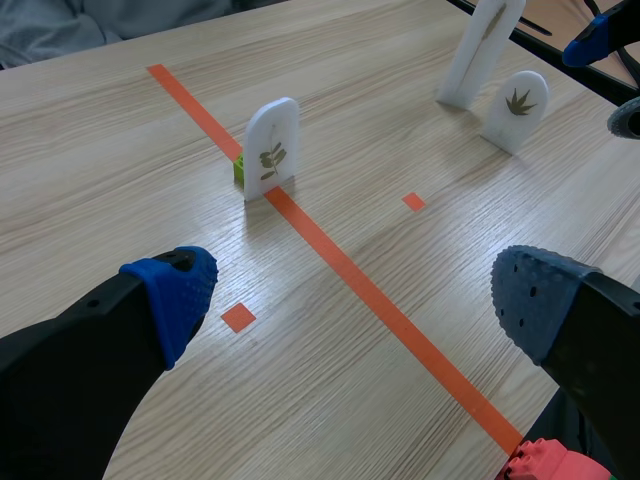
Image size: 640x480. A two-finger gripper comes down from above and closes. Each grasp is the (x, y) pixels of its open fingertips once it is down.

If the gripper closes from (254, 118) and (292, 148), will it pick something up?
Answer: Yes

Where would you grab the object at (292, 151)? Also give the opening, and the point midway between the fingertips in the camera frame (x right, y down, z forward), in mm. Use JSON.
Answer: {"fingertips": [[230, 155], [305, 120]], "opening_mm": 80, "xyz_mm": [-45, -95, 333]}

